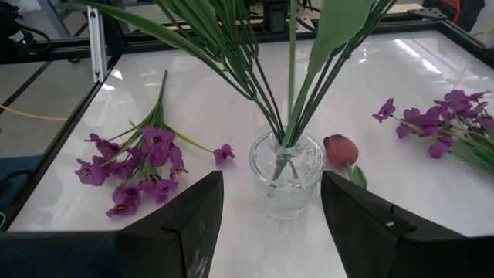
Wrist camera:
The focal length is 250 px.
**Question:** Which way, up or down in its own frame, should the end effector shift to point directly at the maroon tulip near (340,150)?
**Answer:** down

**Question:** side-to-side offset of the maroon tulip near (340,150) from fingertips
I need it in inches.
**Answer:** 3.9 inches to the right

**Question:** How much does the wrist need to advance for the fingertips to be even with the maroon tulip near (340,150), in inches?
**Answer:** 7.2 inches

